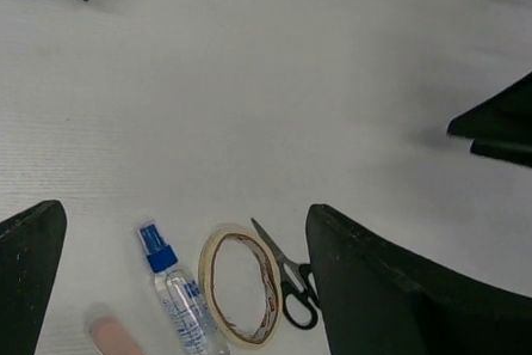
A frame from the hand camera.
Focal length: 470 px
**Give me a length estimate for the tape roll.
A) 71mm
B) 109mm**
B

